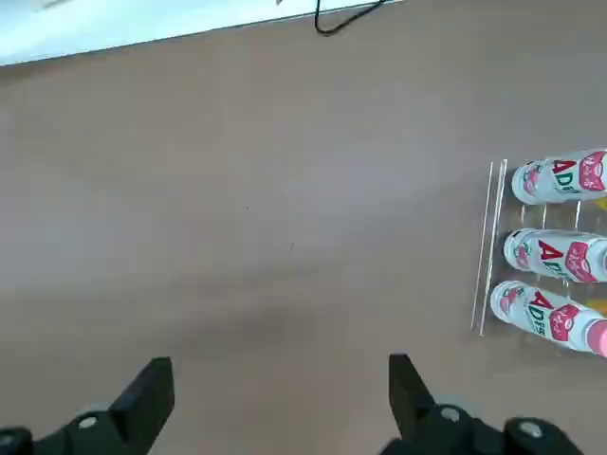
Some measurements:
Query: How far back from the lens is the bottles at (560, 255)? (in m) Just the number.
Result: 0.491
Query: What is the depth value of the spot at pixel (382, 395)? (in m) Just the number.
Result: 0.620
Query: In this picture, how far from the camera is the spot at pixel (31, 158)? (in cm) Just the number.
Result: 62.5
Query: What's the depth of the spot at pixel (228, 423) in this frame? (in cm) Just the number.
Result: 62.7
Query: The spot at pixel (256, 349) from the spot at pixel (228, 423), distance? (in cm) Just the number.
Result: 13.8
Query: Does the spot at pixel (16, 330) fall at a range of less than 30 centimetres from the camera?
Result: No
